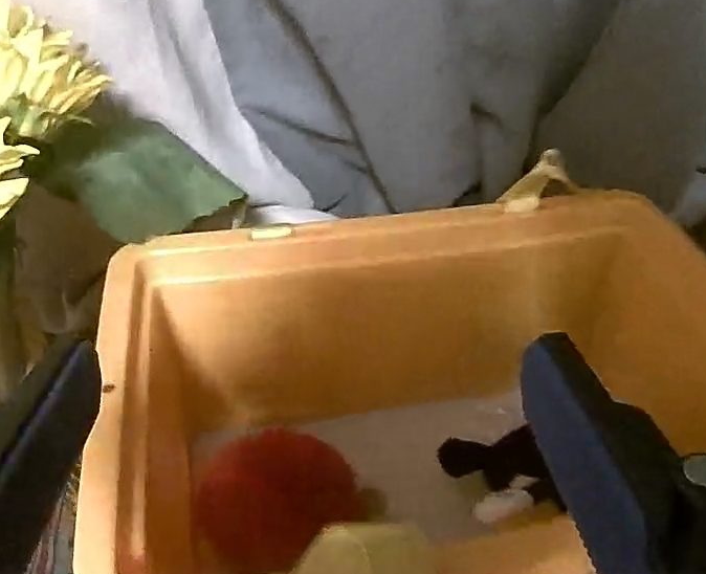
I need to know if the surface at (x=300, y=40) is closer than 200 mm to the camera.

No

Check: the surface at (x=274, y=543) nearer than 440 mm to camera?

Yes

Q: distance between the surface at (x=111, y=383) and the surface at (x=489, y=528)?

Just about 169 mm.

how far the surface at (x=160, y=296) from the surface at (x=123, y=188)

About 57 mm apart.

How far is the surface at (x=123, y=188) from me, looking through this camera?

About 299 mm.

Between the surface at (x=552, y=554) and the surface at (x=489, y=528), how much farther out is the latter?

Roughly 77 mm.

